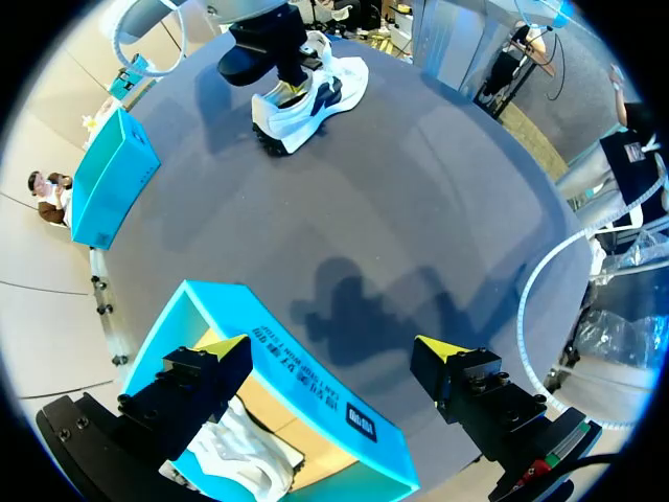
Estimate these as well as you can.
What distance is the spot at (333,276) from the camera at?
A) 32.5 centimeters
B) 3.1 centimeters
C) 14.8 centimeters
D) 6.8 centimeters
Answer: A
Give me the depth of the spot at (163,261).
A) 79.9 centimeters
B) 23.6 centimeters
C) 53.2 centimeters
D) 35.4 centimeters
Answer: D
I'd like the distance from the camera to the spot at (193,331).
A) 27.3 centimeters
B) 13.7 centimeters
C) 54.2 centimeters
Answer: A
